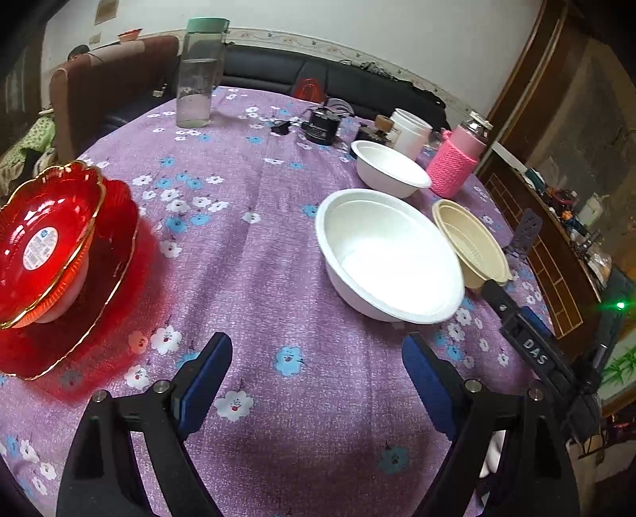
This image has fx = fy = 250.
Q: Now find how far the surface at column 357, row 420 is from the surface at column 207, row 421.
A: Straight line: 10.6 centimetres.
Q: How far is the surface at column 309, row 334 from where the picture was taken?
A: About 18.7 centimetres.
Q: How much extra depth does the surface at column 357, row 420 have over the surface at column 207, row 421?
A: 2.9 centimetres more distance.
Q: the surface at column 119, row 317 further than 9 centimetres from cam
True or false?
A: true
